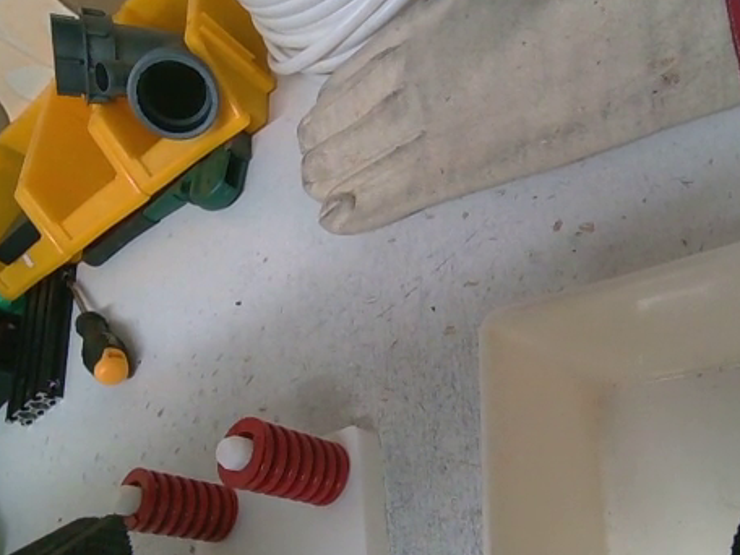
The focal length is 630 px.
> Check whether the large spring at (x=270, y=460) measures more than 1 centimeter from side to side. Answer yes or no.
yes
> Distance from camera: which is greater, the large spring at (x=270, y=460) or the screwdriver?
the screwdriver
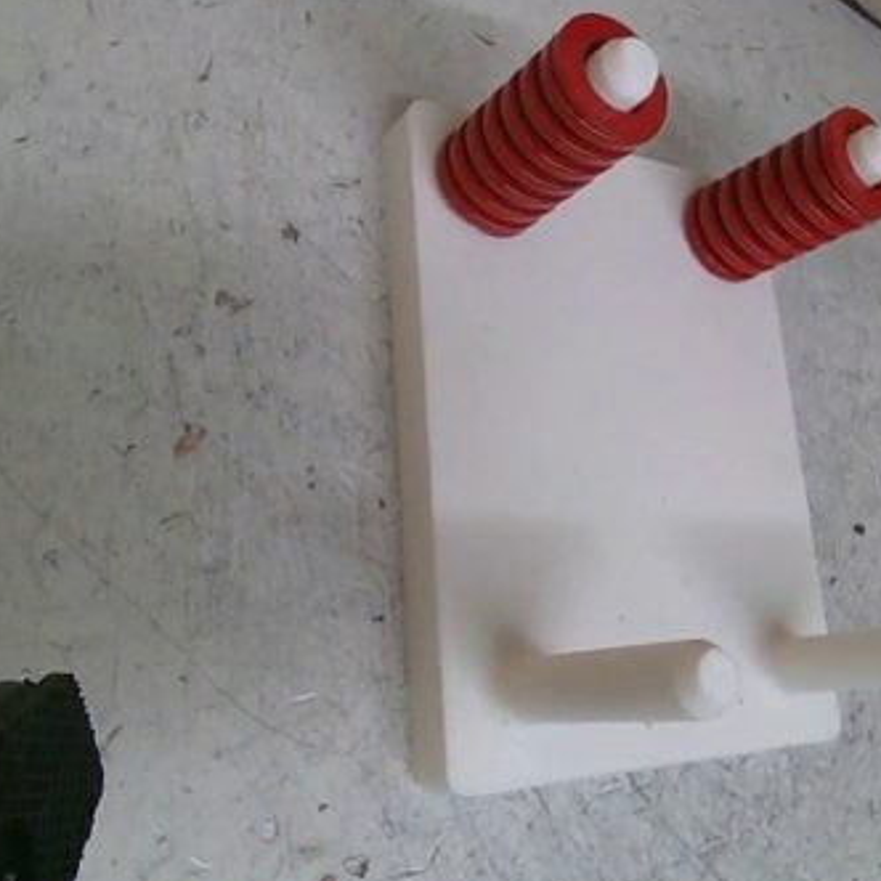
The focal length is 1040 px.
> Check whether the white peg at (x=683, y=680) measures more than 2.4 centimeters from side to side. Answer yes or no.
no
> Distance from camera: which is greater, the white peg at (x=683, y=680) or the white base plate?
the white base plate
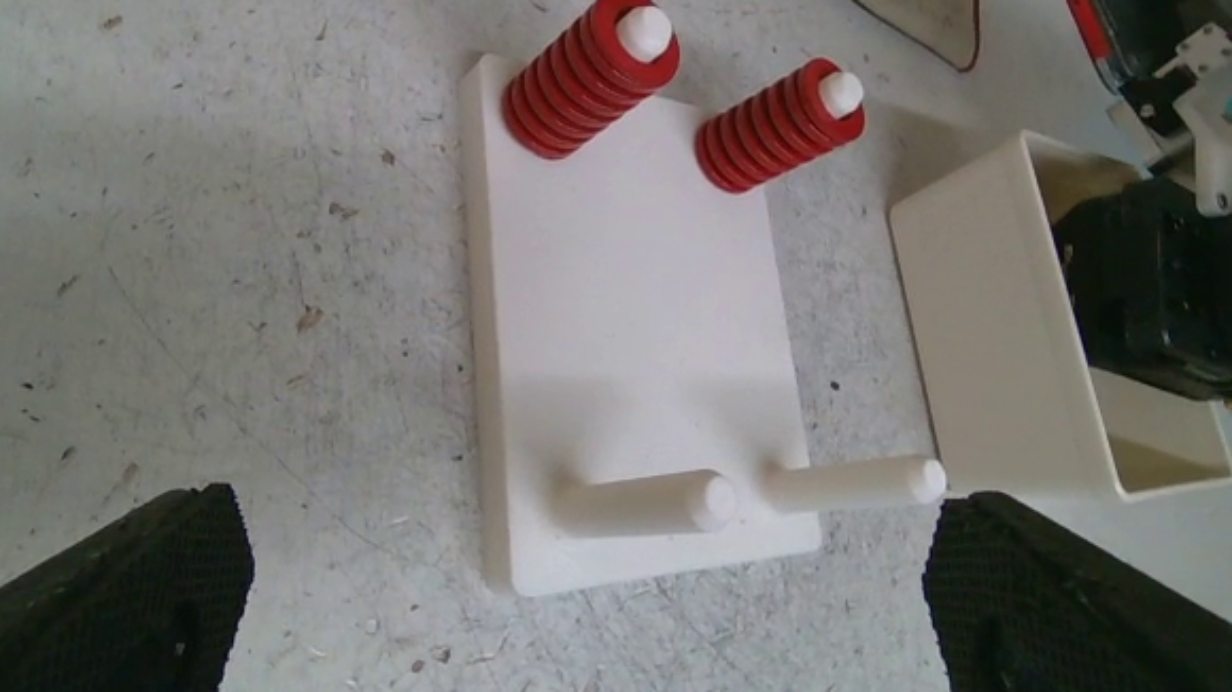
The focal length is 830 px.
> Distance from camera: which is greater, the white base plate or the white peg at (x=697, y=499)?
the white base plate
